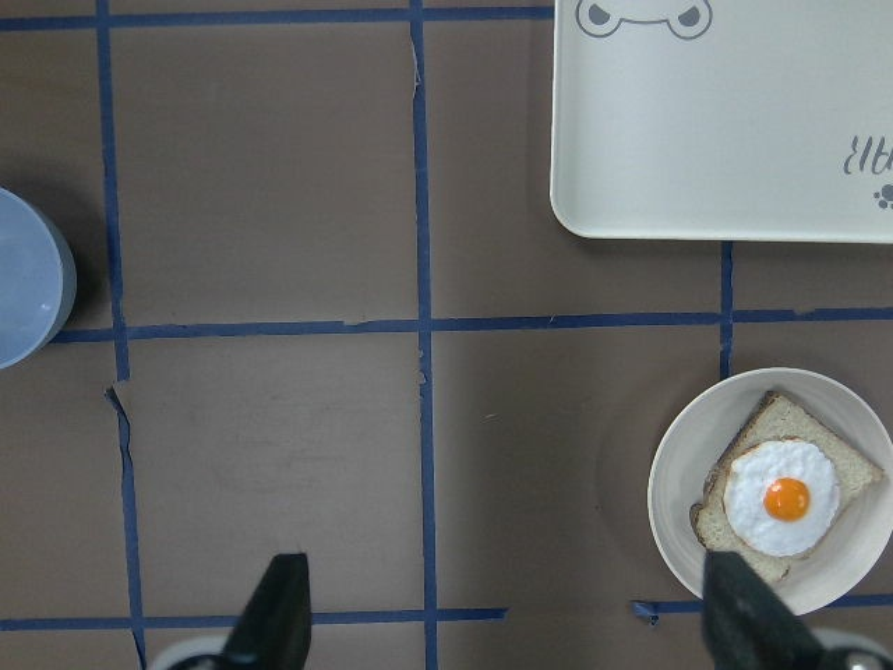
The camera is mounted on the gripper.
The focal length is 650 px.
Question: gripper close to the bread at x=776, y=419: should it move right or left to back off?
Answer: left

Question: Relative to the bread at x=776, y=419, how far left/right, up/down and forward/back is the plate at x=708, y=425, using the camera's directions?
Answer: left: 1.9 inches; down: 0.2 inches; forward: 0.6 inches

